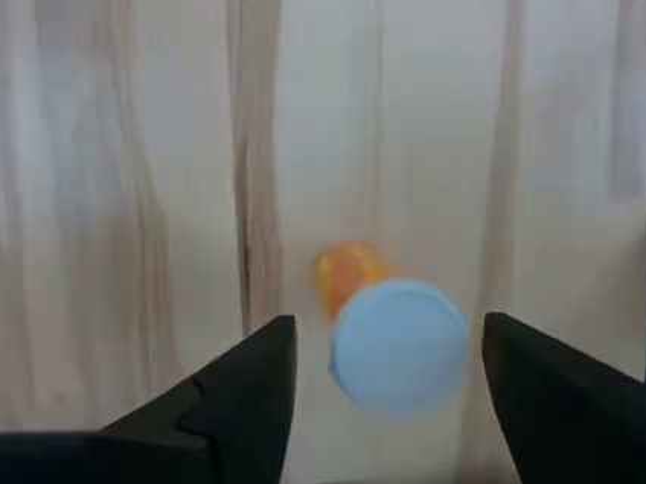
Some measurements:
The surface at (515,379) or the surface at (259,130): which one is nearer the camera?
=> The surface at (515,379) is closer to the camera.
What's the distance from my viewpoint to the white-capped orange bottle at pixel (389,338)? [centimetres]
=> 9.4 cm, roughly.
Who is nearer to the camera, the surface at (51,288) or the surface at (383,370)?
=> Closer: the surface at (383,370)
Report the depth value at the surface at (70,381). [centimetres]
=> Maybe 14.6 cm.
Give the depth of the surface at (637,20) relative to the camera. [centimetres]
=> Its depth is about 15.8 cm.
What's the spatial distance between the surface at (637,20) and the white-capped orange bottle at pixel (389,338)? [centimetres]
=> 14.4 cm or so.
